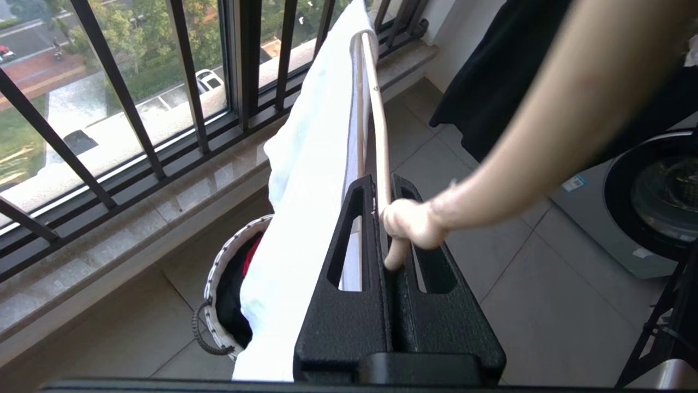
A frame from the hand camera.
estimated 3D distance, pixel column 251, row 237 to pixel column 204, row 280	21.9 cm
pixel column 90, row 215-pixel column 243, row 256 closer to camera	pixel column 90, row 215
dist pixel column 149, row 208 to pixel column 90, row 215	10.7 cm
pixel column 149, row 208 compared to pixel column 199, row 285, nearer	pixel column 149, row 208
pixel column 192, row 372 camera distance	84.5 cm
pixel column 204, row 280 depth (from camera)	89.7 cm
Euclidean distance pixel column 199, row 285 to pixel column 243, row 256	20.8 cm
distance camera to pixel column 251, row 237	79.0 cm
